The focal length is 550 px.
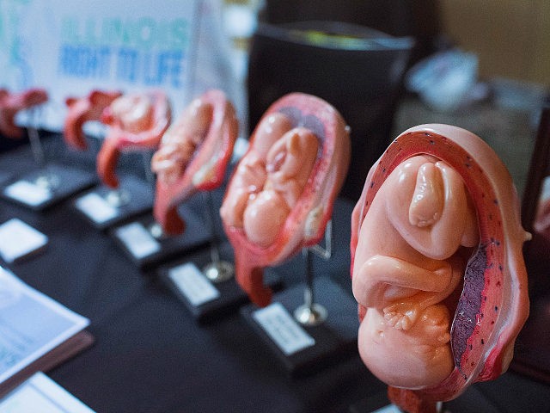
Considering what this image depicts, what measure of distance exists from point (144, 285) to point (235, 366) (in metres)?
0.30

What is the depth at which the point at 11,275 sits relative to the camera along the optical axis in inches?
41.9

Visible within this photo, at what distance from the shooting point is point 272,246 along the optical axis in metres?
0.75

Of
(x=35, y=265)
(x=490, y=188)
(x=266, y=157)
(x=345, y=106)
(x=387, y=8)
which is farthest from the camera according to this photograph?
(x=387, y=8)

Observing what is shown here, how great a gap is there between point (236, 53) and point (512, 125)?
1396 millimetres

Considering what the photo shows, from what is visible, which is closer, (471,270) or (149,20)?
(471,270)

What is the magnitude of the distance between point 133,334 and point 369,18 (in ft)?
7.54

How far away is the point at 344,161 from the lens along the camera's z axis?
71 cm

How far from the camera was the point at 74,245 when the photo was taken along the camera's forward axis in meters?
1.23

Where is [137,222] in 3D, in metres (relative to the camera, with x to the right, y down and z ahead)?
(-0.31, 0.04, 1.26)

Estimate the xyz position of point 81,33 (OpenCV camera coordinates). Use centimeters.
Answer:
(-58, -52, 167)

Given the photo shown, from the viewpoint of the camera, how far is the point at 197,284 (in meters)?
1.03

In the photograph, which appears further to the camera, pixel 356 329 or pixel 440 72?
pixel 440 72

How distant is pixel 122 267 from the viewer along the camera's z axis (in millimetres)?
1139

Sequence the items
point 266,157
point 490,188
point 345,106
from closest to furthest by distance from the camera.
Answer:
point 490,188 < point 266,157 < point 345,106

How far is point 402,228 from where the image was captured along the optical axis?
514mm

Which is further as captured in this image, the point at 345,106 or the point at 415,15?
the point at 415,15

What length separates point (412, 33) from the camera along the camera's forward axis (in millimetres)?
2777

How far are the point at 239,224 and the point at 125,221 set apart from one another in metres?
0.57

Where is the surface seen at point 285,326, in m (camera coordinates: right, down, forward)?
(0.02, 0.19, 0.90)

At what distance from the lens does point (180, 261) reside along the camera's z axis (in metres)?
1.11

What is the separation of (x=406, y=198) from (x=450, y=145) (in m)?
0.06

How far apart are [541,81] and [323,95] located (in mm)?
1764
